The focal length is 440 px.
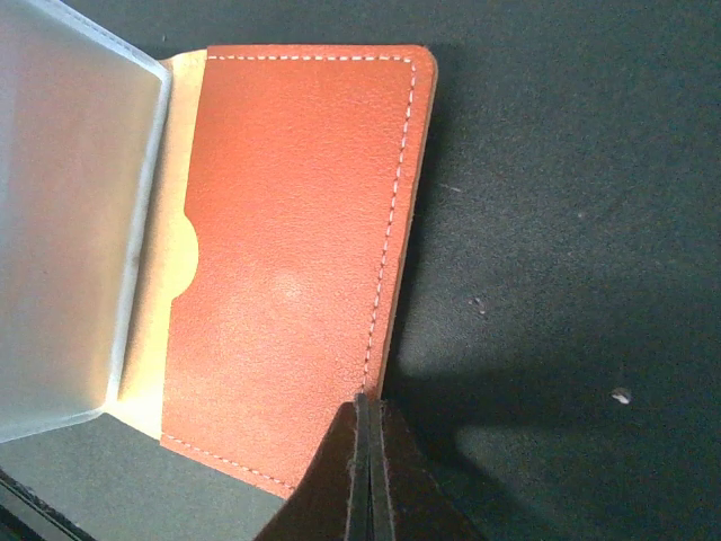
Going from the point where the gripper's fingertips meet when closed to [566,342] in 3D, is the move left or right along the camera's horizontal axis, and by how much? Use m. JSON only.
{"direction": "right", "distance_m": 0.037}

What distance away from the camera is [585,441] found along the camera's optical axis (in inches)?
3.20

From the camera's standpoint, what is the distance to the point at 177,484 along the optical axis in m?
0.119

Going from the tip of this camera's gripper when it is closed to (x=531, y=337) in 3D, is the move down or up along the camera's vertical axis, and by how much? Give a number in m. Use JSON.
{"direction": "up", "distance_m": 0.020}

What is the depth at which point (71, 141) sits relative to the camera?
0.097 meters

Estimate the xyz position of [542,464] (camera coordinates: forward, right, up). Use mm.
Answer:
(84, 36, -37)

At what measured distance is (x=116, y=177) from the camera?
10.9cm

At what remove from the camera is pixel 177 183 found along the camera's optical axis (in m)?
0.114

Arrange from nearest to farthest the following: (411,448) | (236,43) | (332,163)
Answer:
(411,448)
(332,163)
(236,43)

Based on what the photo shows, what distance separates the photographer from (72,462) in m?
0.139

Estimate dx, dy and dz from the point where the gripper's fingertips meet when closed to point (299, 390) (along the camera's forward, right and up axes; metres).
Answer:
(0.005, -0.016, 0.006)

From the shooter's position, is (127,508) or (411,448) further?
(127,508)

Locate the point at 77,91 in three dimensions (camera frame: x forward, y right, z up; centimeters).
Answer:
(9.6, -6.1, 4.0)

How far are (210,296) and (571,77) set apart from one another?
0.093 meters

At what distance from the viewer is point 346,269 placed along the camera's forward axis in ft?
0.312

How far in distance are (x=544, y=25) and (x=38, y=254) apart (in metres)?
0.118

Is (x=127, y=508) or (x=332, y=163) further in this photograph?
(x=127, y=508)

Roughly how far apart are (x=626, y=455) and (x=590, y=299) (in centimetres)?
2.9

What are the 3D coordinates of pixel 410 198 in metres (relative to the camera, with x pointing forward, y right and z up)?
(0.089, 0.011, 0.015)

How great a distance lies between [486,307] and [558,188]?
0.088ft

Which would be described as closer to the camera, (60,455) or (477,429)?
(477,429)

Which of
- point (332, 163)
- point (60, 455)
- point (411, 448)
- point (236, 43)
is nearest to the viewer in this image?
point (411, 448)

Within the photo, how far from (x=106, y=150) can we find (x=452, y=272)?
0.086 meters

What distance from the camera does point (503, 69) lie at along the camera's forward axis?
0.292ft

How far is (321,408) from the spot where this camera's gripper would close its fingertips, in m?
0.011

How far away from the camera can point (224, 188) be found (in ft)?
0.353
